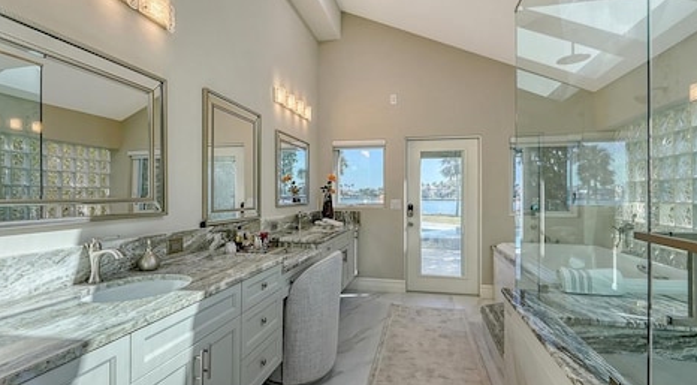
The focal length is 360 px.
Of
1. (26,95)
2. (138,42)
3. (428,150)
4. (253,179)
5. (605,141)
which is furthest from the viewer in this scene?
(428,150)

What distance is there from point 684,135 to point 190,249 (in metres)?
2.96

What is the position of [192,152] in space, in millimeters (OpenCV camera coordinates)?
(-1014, -265, 2289)

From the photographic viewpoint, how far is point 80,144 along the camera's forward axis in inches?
60.9

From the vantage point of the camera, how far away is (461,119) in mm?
4485

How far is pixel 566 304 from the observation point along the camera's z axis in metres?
1.84

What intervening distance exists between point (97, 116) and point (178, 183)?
2.00 ft

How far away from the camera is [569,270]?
2.11 metres

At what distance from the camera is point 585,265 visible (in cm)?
210

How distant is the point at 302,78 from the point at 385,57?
1.17m

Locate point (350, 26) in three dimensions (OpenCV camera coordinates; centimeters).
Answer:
(3, -225, 476)

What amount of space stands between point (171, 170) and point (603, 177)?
2.63 m

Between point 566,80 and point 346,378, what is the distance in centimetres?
259

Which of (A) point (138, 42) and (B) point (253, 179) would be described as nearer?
(A) point (138, 42)

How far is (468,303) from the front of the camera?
423 cm

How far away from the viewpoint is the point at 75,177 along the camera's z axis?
153 centimetres

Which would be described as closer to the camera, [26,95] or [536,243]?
[26,95]

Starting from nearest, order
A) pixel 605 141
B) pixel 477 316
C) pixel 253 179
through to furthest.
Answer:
pixel 605 141, pixel 253 179, pixel 477 316

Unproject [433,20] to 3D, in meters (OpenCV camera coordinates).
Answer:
(0.95, -1.95, 4.00)

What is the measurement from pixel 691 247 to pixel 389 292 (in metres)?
3.73

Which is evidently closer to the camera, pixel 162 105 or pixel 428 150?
pixel 162 105

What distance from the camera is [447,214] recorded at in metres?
4.60

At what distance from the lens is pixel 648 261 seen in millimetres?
1368
